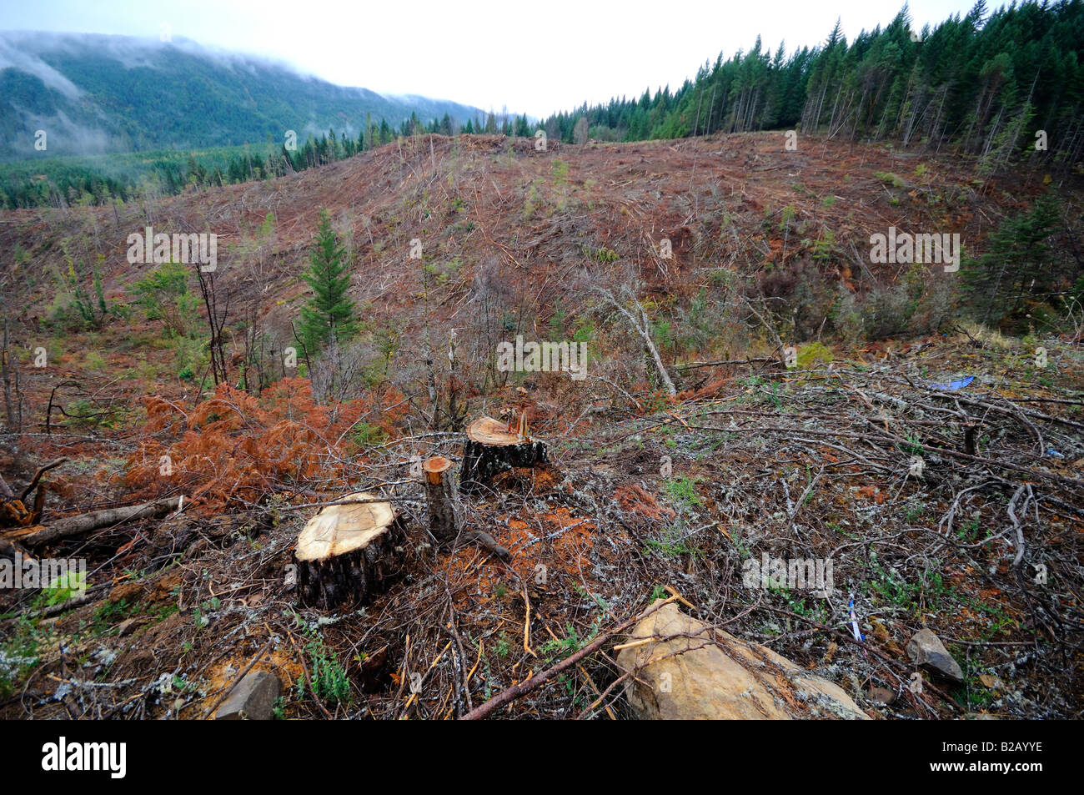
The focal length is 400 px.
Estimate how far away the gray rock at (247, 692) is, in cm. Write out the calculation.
Opposite edges: (214, 713), (274, 713)
Physical size: about 29.3 cm
Size in pixels = 274 - 214 = 60 px
Depth = focal length * physical size / size in pixels = 400 * 29.3 / 60 = 195.3 cm
